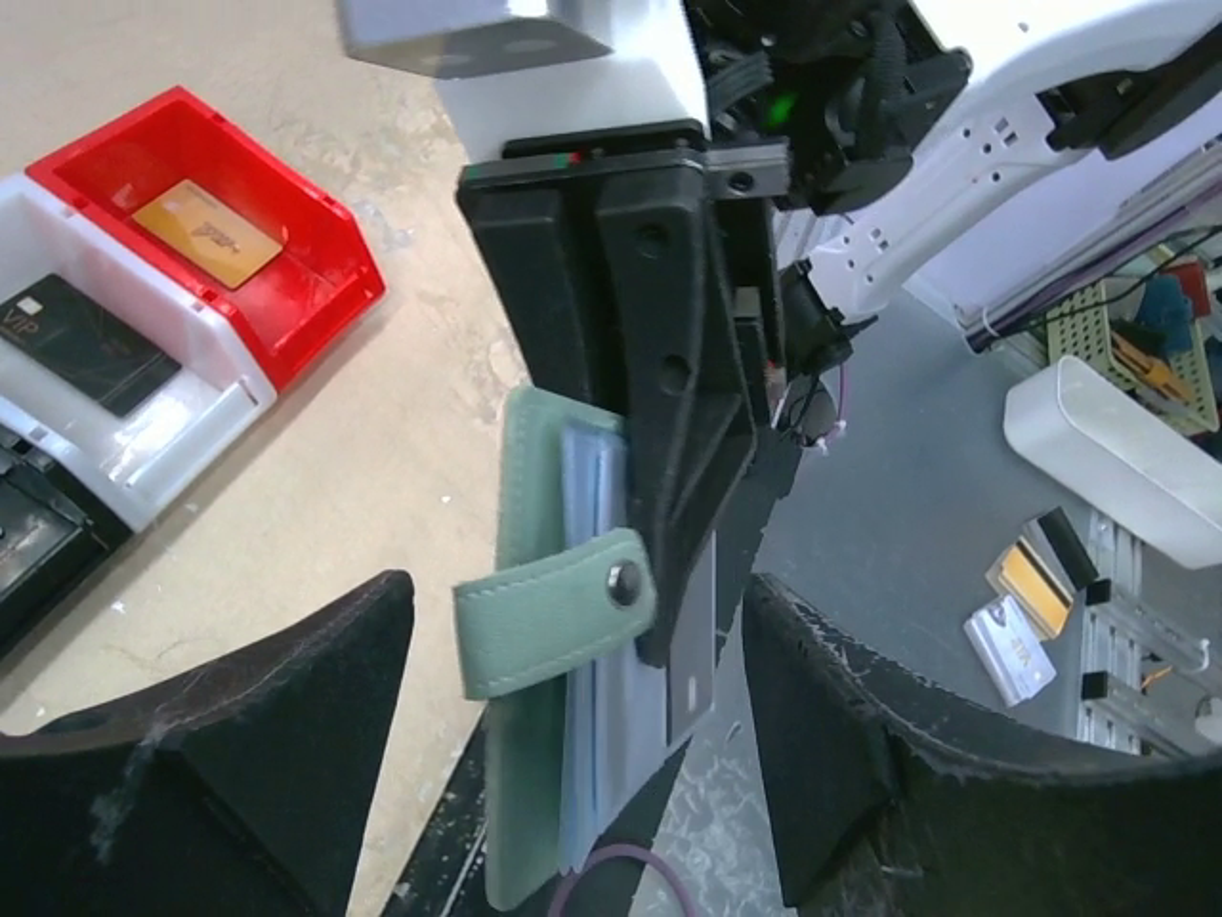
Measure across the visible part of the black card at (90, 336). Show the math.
Actual span ~ 5.3 cm
Edge pixels: (62, 377), (108, 311)
Span in pixels = sqrt((108 - 62)**2 + (377 - 311)**2) = 80 px
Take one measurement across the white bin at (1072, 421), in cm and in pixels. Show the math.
Actual span ~ 11.7 cm
Edge pixels: (1095, 505), (1156, 419)
Span in pixels = sqrt((1156 - 1095)**2 + (505 - 419)**2) = 105 px
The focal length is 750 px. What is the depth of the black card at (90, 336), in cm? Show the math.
Depth = focal length * actual span / span in pixels = 750 * 5.3 / 80 = 49.7 cm
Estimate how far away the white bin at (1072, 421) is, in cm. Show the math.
Depth = focal length * actual span / span in pixels = 750 * 11.7 / 105 = 83.6 cm
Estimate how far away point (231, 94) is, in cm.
60.1
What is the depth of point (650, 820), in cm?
51.7
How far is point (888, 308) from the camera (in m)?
0.86
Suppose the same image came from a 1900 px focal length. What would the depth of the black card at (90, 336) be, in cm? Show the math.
Depth = focal length * actual span / span in pixels = 1900 * 5.3 / 80 = 125.9 cm
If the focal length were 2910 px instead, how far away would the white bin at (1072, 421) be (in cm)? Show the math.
Depth = focal length * actual span / span in pixels = 2910 * 11.7 / 105 = 324.3 cm
